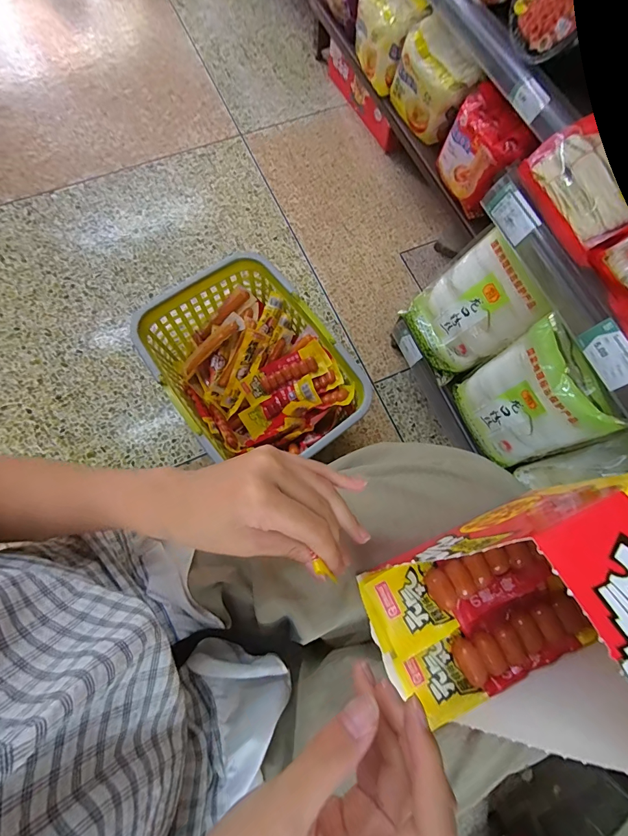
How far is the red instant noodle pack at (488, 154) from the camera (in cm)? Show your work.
Edge pixels: (512, 106), (446, 190)
Real size ≈ 21.8 cm
Size in pixels = √((512 - 446)² + (190 - 106)²) = 107 px
Focal length ≈ 370 px
Distance = focal length × real size / size in pixels = 370 × 21.8 / 107 = 75.4 cm
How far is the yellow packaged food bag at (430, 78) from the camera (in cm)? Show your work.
Edge pixels: (435, 12), (428, 145)
Real size ≈ 29.2 cm
Size in pixels = √((435 - 428)² + (145 - 12)²) = 133 px
Distance = focal length × real size / size in pixels = 370 × 29.2 / 133 = 81.2 cm
